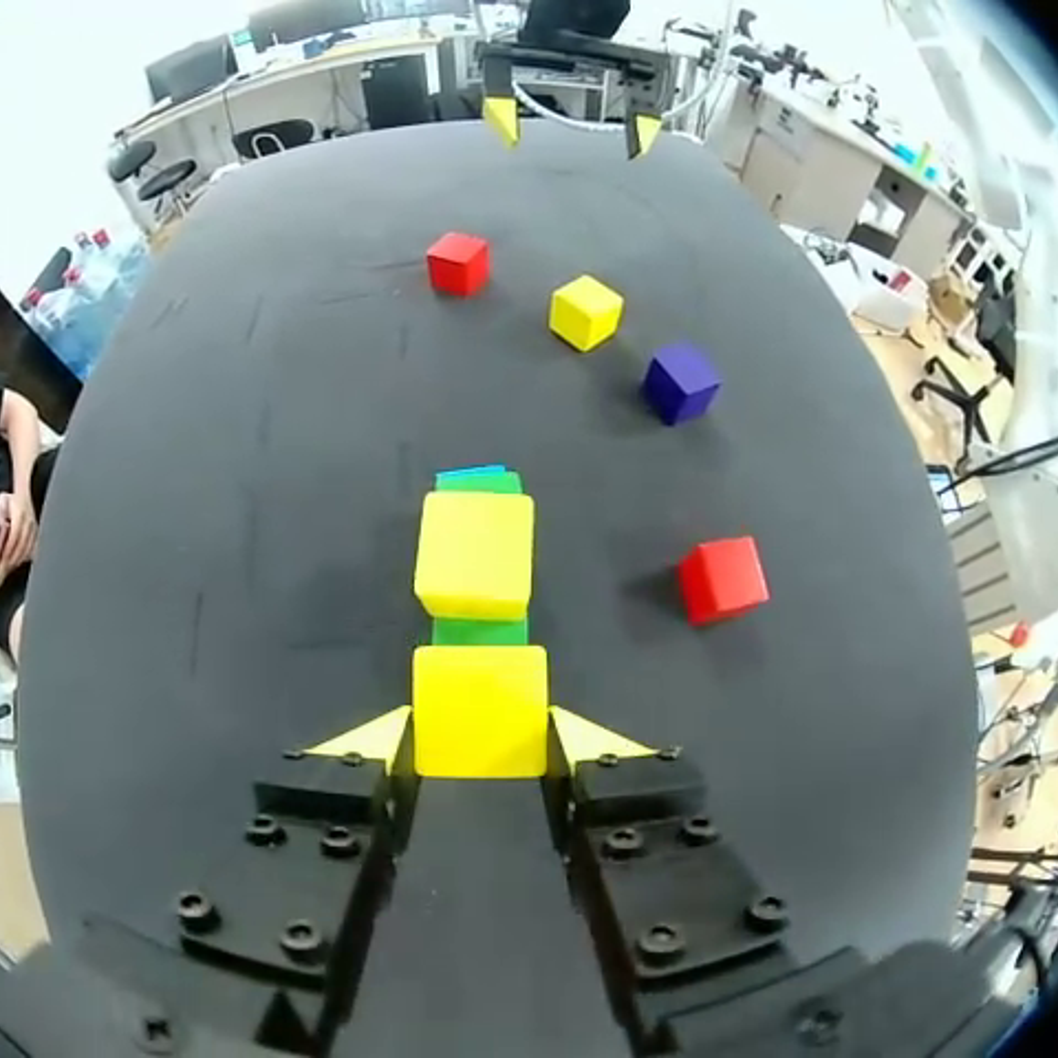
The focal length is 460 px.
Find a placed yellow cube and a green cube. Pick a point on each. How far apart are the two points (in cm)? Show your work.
Placed yellow cube: at (477, 554), depth ≈ 12.4 cm
Green cube: at (477, 629), depth ≈ 14.1 cm
Gap across the image ≈ 2.4 cm
Depth gap = 14.1 − 12.4 = 1.7 cm
Total distance = √(gap across the image² + depth gap²) = √(2.4² + 1.7²) = 2.9 cm
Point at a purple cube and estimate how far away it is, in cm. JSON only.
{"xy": [677, 382], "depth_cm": 21.7}
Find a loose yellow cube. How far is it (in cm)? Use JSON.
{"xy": [585, 311], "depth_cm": 23.6}
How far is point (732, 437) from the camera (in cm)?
23.9
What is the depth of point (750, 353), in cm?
26.4
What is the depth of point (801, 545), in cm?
21.4
